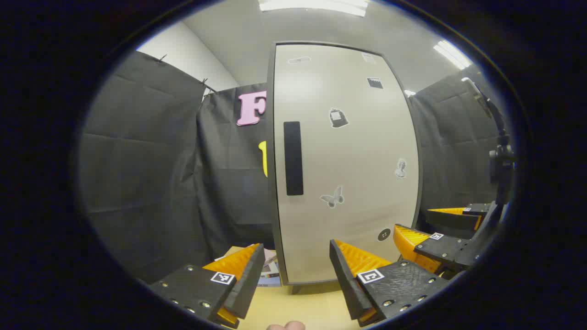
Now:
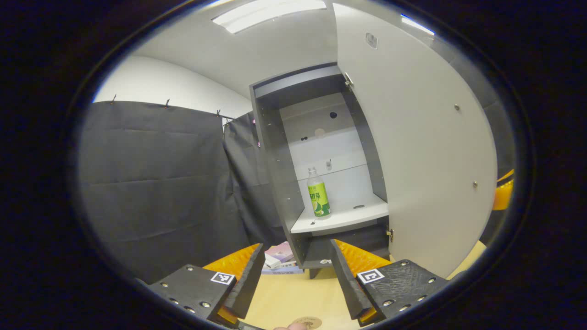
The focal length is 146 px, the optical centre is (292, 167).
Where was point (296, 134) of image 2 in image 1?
hidden
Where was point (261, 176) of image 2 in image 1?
[231, 158]
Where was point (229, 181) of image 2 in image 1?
[192, 158]
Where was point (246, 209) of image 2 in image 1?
[206, 196]
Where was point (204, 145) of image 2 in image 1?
[176, 110]
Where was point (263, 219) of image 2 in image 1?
[223, 211]
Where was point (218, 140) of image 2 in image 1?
[193, 109]
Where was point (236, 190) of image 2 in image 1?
[198, 171]
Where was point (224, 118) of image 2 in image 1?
[207, 88]
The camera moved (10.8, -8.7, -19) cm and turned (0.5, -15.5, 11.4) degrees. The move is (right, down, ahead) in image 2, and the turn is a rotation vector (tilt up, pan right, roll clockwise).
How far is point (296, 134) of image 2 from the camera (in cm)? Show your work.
In image 1: hidden, so can't triangulate
Depth ≈ 80.5 cm
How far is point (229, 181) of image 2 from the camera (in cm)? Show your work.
In image 1: (192, 158)
Lens distortion: too large to triangulate
Depth ≈ 125.8 cm
